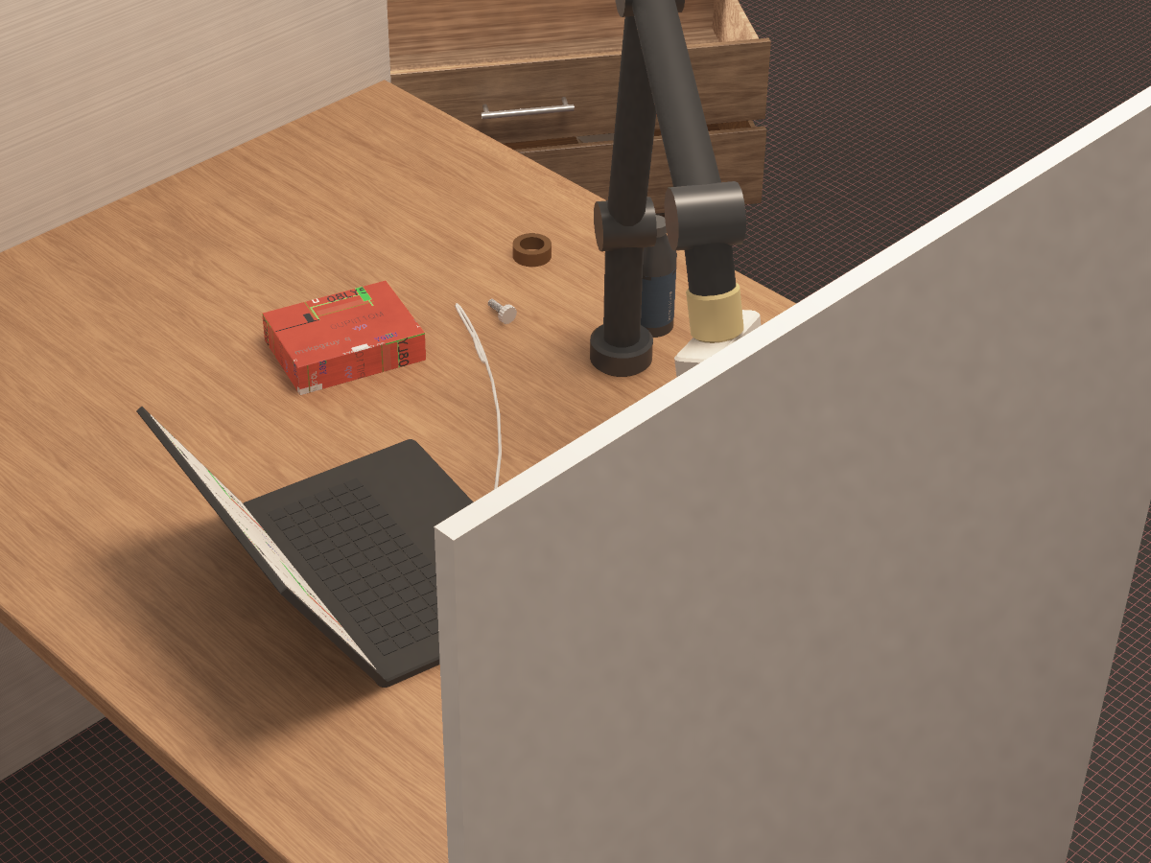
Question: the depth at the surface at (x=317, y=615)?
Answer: 2.03 m

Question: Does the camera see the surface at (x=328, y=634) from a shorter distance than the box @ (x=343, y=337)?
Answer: yes

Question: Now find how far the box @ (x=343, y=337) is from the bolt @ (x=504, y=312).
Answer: 0.21 m

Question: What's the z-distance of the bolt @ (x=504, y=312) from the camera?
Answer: 2.61 m

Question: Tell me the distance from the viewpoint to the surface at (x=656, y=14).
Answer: 2.11 m

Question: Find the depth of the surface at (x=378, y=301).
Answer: 2.59 m

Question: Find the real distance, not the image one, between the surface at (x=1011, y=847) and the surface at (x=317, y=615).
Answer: 1.03 m

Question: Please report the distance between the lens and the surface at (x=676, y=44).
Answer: 2.08 m

